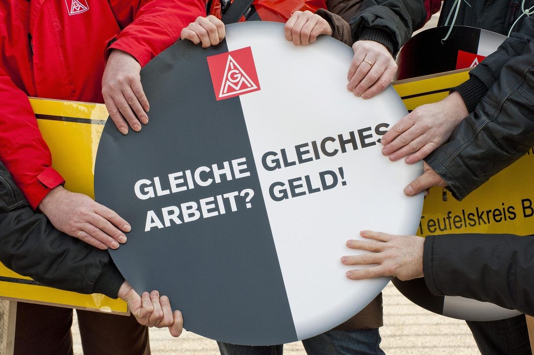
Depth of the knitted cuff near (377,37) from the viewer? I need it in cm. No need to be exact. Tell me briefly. In camera coordinates, the knitted cuff near (377,37) has a depth of 121 cm.
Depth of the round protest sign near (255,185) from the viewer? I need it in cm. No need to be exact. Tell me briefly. In camera coordinates, the round protest sign near (255,185) has a depth of 115 cm.
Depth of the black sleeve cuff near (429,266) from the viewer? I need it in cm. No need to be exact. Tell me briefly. In camera coordinates, the black sleeve cuff near (429,266) has a depth of 110 cm.
